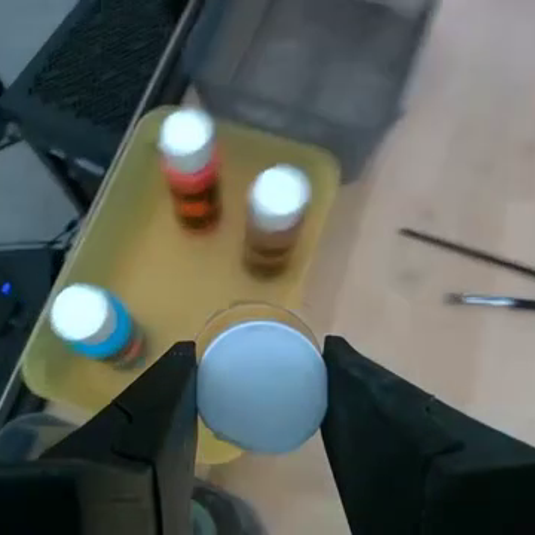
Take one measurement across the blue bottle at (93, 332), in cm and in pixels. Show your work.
Actual span ≈ 3.2 cm
Edges: (77, 351), (120, 302)
Span in pixels = √((120 - 77)² + (351 - 302)²) = 65 px
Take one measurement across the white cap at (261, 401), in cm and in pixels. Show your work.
Actual span ≈ 2.4 cm
Edges: (261, 320), (261, 452)
Span in pixels = 452 - 320 = 132 px
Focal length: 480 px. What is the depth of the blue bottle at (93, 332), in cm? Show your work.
Distance from the camera = focal length · actual span / span in pixels = 480 · 3.2 / 65 = 23.6 cm
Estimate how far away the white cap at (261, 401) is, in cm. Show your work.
Distance from the camera = focal length · actual span / span in pixels = 480 · 2.4 / 132 = 8.7 cm
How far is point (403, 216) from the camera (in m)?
0.337
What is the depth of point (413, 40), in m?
0.333
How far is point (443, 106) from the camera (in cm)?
36.2
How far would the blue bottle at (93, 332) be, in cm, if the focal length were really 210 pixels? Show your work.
Distance from the camera = focal length · actual span / span in pixels = 210 · 3.2 / 65 = 10.3 cm
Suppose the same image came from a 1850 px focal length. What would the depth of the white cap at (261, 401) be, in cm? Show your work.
Distance from the camera = focal length · actual span / span in pixels = 1850 · 2.4 / 132 = 33.6 cm
